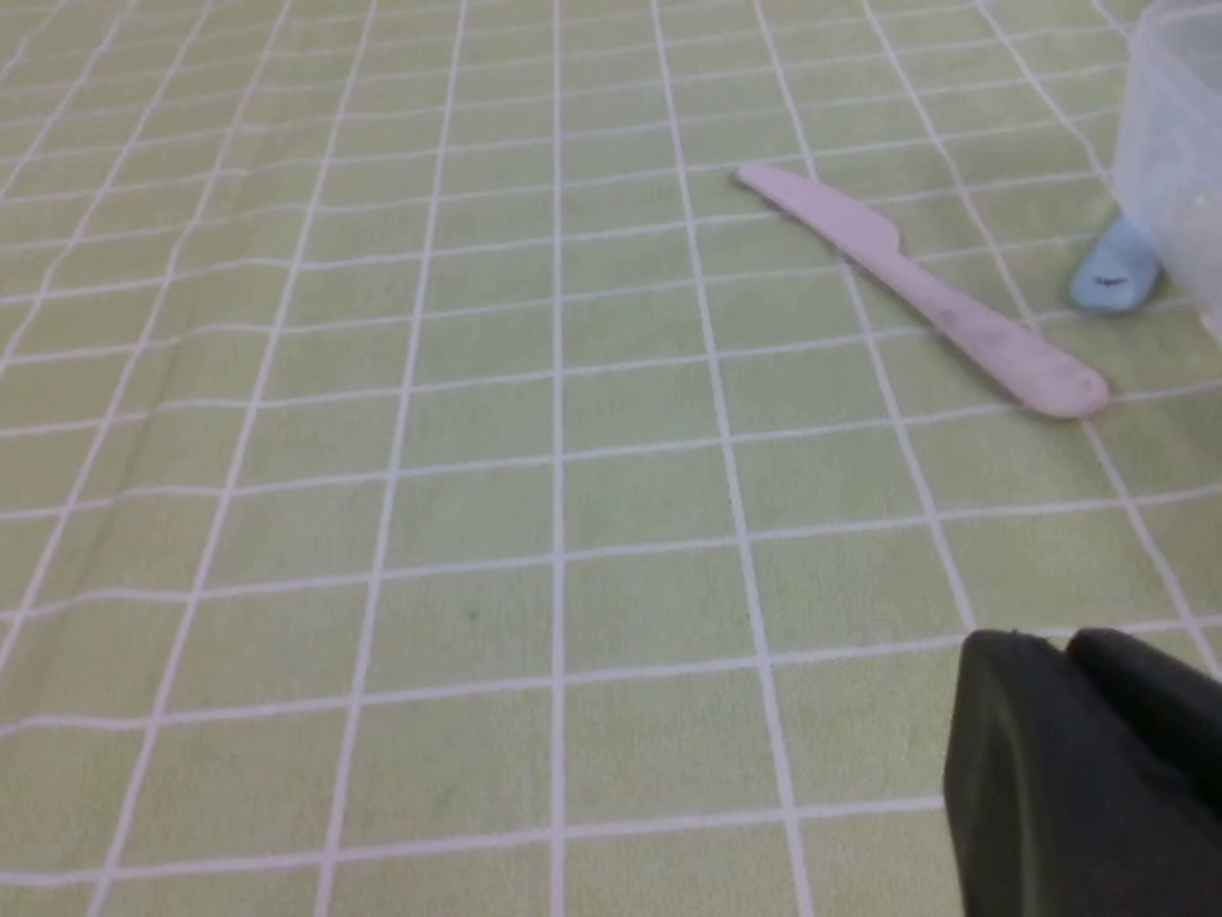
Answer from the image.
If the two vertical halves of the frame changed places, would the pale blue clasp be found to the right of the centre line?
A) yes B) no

B)

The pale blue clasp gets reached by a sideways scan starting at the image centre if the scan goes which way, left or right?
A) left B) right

B)

